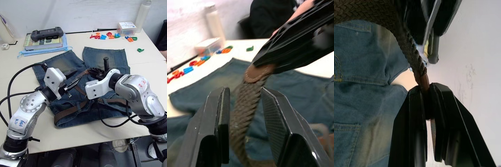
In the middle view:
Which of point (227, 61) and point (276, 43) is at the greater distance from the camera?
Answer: point (227, 61)
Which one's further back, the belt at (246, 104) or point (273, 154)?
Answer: belt at (246, 104)
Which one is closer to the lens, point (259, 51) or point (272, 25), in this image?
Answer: point (259, 51)
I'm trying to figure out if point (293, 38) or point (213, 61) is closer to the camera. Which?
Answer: point (293, 38)
